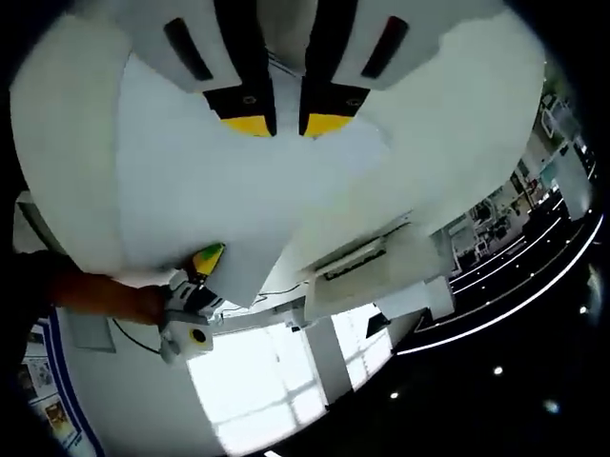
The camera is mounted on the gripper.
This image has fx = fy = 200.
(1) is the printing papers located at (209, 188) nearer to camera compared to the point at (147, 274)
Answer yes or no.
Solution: yes
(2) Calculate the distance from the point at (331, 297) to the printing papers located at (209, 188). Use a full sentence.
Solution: The real-world distance between the point at (331, 297) and the printing papers located at (209, 188) is approximately 52.3 cm.
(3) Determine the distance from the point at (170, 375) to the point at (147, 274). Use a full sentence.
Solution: The direct distance between the point at (170, 375) and the point at (147, 274) works out to 213.4 cm.
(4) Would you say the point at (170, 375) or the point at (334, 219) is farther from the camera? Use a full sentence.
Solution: Of the point at (170, 375) and the point at (334, 219), the camera is farther from the point at (170, 375).
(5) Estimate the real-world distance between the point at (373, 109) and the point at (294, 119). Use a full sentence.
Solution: A string stretched from the point at (373, 109) to the point at (294, 119) would measure 6.2 cm.
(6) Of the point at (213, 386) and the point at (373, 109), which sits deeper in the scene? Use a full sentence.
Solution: Looking at the point at (213, 386) and the point at (373, 109), the one further back is the point at (213, 386).
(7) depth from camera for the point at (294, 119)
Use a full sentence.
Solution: The estimated depth of the point at (294, 119) from the camera is 12.0 cm.
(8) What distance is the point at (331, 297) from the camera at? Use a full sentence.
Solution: The distance between the lens and the point at (331, 297) is 58.0 cm.
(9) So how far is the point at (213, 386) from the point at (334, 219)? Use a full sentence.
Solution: Measured point to point, the point at (213, 386) and the point at (334, 219) are 247.1 cm apart.
